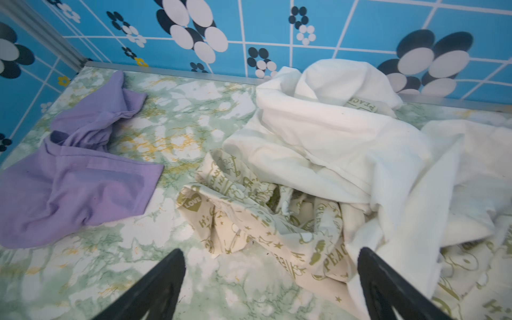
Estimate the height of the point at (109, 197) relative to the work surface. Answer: 2.7 cm
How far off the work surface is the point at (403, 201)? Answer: 12.1 cm
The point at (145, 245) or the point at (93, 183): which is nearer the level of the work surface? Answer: The point at (145, 245)
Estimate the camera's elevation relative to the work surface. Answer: 32.7 cm
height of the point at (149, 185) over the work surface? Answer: 0.0 cm
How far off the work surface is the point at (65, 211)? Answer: 4.5 cm
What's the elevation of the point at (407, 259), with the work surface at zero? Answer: 12.0 cm
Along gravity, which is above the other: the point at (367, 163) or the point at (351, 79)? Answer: The point at (367, 163)
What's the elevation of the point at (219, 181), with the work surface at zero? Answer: 9.7 cm
